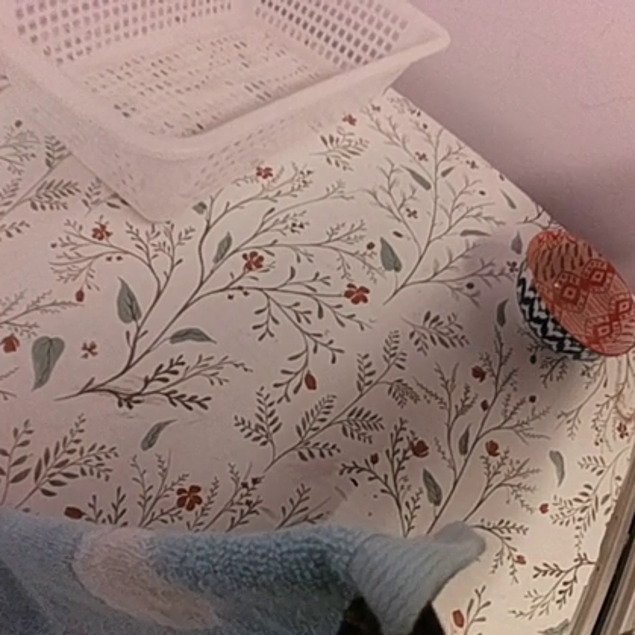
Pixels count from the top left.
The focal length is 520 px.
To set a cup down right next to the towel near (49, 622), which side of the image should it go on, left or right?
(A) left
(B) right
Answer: (A) left
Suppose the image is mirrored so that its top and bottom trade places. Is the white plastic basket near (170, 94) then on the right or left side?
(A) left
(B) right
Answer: (A) left
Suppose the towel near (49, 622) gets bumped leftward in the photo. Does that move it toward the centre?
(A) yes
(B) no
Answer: (B) no
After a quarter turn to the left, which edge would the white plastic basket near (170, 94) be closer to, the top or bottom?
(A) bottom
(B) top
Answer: (A) bottom
